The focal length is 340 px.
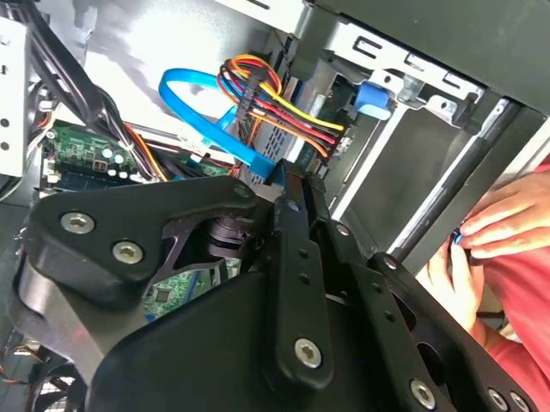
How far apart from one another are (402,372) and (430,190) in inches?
5.61

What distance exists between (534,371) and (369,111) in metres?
0.69

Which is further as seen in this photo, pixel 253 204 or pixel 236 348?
pixel 253 204

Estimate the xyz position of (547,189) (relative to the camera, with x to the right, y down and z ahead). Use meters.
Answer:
(0.330, -0.018, 0.404)

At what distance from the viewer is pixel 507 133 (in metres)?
0.17

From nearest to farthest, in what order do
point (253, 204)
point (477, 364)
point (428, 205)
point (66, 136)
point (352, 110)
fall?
point (477, 364) → point (253, 204) → point (352, 110) → point (428, 205) → point (66, 136)

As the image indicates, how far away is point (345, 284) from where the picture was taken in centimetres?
9.8

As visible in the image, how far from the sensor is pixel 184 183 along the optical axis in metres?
0.10

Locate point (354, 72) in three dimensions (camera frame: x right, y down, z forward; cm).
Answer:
(3.7, -6.0, 15.3)

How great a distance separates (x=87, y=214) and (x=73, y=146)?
0.25 metres

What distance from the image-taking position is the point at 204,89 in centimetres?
29.5

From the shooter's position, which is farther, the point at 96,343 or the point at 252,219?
the point at 252,219

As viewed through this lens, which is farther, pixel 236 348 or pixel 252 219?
pixel 252 219

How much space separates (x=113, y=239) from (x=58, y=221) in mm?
11

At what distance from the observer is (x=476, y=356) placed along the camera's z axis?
86 millimetres

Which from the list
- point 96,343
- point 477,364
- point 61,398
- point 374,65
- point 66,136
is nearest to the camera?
point 96,343

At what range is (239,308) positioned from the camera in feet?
0.24

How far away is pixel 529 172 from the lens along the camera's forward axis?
1.441 feet

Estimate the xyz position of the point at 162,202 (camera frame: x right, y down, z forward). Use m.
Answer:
(-0.029, -0.001, 0.088)

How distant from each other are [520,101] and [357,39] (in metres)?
0.09

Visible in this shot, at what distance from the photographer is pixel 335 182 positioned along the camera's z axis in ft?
0.61

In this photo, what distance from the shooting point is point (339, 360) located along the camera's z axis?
72 mm

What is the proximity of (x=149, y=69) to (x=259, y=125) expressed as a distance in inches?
4.37
